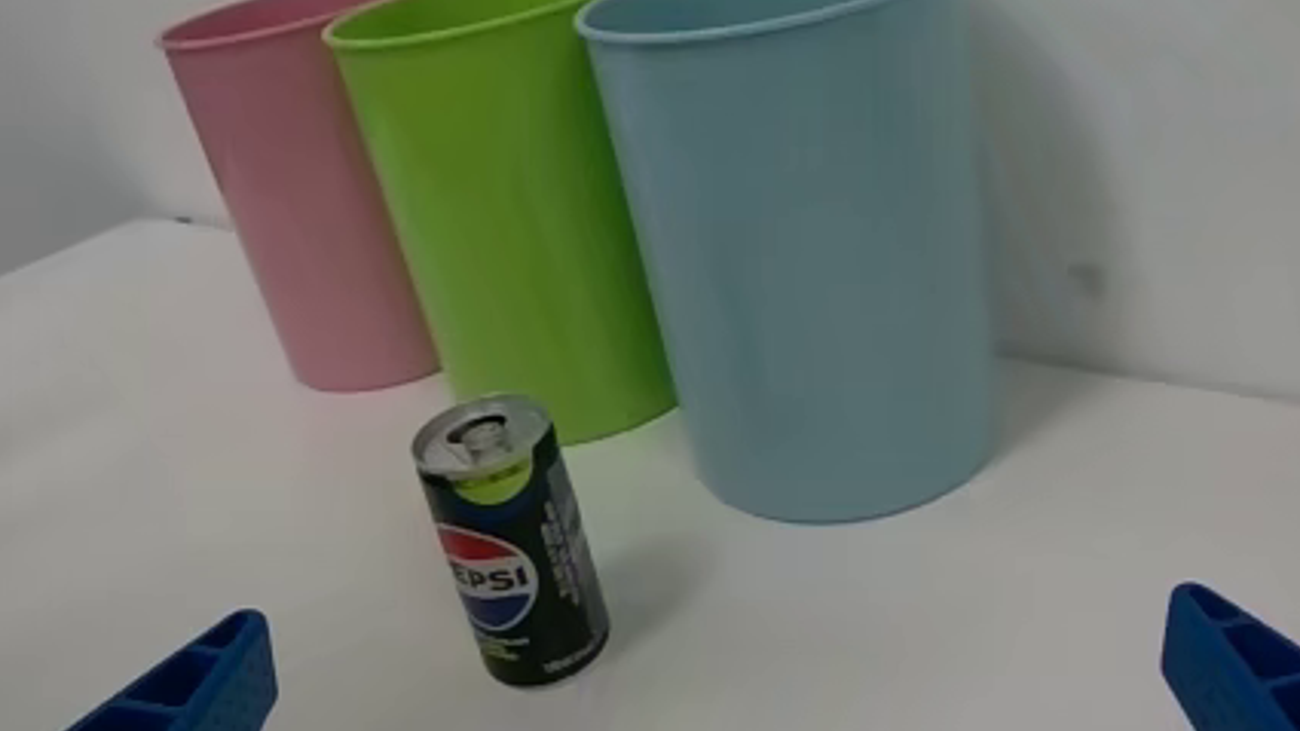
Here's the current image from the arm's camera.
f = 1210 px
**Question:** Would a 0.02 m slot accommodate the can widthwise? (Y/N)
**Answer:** N

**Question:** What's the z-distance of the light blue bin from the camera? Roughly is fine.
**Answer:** 0.47 m

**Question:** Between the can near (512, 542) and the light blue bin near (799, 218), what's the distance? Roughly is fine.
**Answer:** 0.16 m

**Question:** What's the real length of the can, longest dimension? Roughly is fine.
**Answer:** 0.11 m

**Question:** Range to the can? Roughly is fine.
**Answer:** 0.43 m

